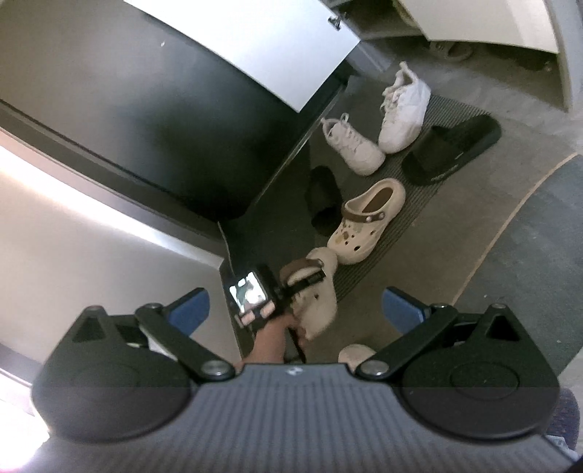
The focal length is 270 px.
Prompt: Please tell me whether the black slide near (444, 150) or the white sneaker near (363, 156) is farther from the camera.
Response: The white sneaker is the more distant one.

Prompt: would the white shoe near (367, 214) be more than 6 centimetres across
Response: yep

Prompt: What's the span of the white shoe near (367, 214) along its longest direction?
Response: Roughly 24 centimetres.

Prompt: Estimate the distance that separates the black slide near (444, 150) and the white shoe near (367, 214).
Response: About 24 centimetres, straight-line.

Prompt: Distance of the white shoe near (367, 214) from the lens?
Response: Roughly 61 centimetres from the viewpoint.

